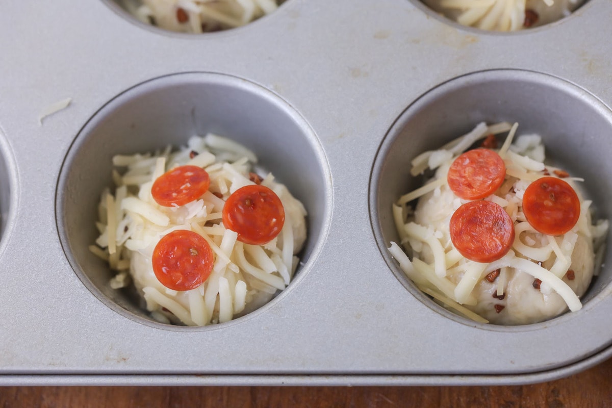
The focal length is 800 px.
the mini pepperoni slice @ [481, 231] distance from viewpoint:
22 cm
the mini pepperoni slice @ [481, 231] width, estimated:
2 cm
